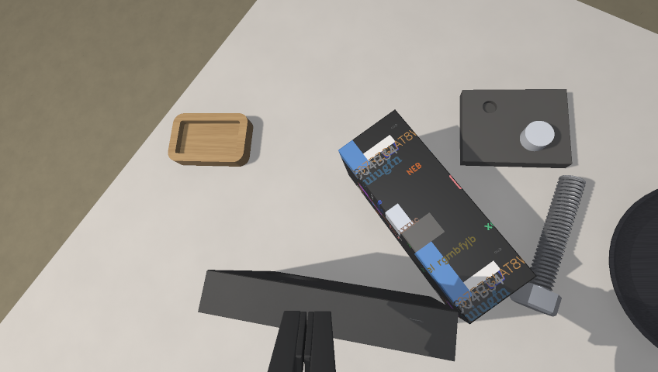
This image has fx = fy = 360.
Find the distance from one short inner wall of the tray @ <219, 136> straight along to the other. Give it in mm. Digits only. 66
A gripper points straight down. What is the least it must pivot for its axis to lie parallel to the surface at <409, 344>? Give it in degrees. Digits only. 90
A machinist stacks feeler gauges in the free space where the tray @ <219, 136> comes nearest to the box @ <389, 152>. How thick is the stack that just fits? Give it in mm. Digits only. 105
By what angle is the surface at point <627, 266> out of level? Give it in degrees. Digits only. 13
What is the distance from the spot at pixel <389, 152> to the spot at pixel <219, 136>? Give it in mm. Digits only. 191
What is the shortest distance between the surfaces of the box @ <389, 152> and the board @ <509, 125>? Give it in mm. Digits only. 34
